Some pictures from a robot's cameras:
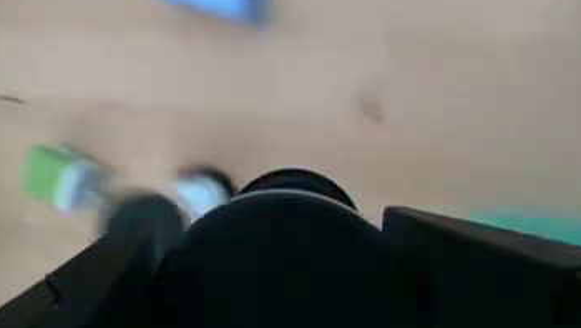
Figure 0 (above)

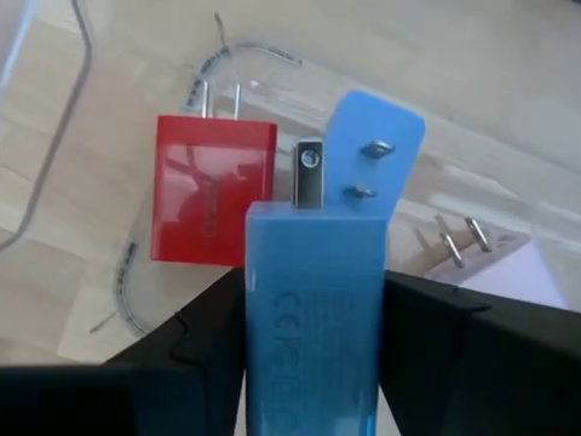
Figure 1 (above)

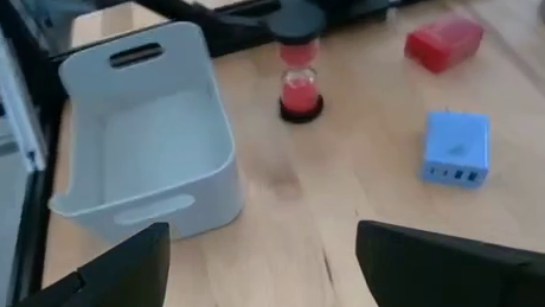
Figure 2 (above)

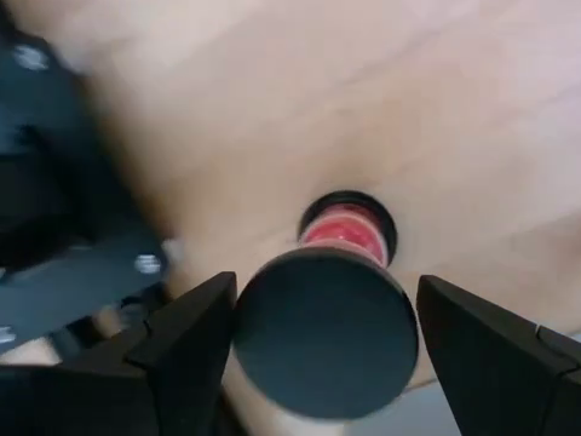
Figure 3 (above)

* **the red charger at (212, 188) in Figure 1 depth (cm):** 14.4
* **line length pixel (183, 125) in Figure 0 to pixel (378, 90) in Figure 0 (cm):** 12.3
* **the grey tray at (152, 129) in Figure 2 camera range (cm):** 39.2
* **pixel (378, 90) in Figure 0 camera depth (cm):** 32.4
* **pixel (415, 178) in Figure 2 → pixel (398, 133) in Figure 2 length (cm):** 5.1
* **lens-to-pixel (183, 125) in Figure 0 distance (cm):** 34.5
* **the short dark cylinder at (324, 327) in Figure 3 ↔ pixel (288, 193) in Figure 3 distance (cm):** 10.2
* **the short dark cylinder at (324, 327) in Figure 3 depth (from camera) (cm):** 9.7
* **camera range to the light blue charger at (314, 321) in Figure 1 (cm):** 8.2
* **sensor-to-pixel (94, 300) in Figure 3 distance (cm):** 19.6
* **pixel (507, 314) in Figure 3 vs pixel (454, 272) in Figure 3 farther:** pixel (454, 272) in Figure 3
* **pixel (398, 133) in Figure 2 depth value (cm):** 36.5
